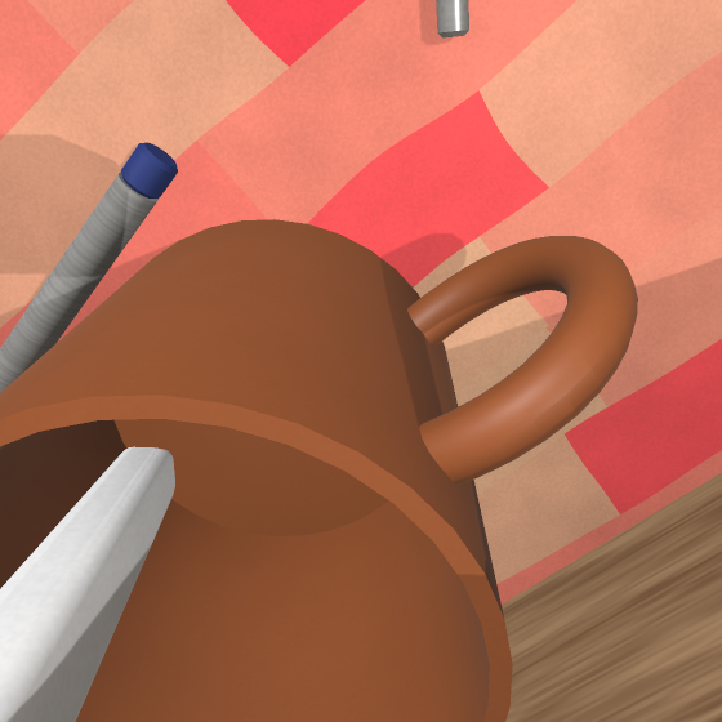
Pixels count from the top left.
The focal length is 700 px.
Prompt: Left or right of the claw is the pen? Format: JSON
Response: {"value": "left"}

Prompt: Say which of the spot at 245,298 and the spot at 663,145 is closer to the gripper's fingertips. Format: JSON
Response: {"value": "spot at 245,298"}

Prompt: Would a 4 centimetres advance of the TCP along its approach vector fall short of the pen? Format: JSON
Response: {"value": true}

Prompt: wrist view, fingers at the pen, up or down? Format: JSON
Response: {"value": "up"}

